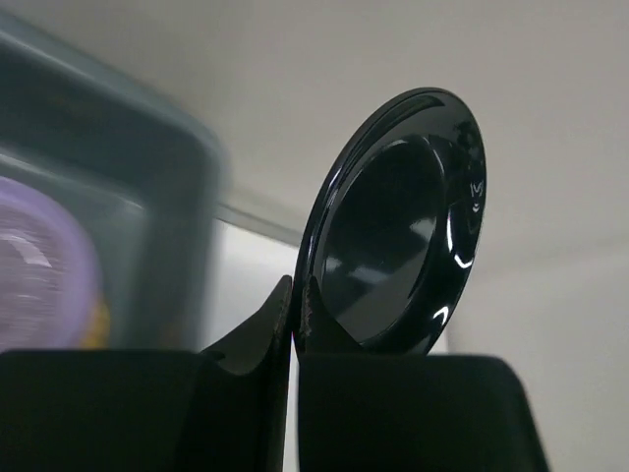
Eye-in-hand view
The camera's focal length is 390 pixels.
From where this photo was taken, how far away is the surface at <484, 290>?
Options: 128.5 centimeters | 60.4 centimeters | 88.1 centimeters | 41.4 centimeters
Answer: 88.1 centimeters
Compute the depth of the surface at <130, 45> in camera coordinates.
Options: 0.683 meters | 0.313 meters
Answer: 0.313 meters
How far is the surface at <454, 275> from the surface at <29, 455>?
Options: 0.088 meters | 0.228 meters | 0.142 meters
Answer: 0.228 meters
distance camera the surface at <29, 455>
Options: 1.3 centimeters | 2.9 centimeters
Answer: 2.9 centimeters
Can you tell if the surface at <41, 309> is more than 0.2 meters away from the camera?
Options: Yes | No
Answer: Yes
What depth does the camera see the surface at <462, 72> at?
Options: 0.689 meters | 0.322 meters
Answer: 0.322 meters
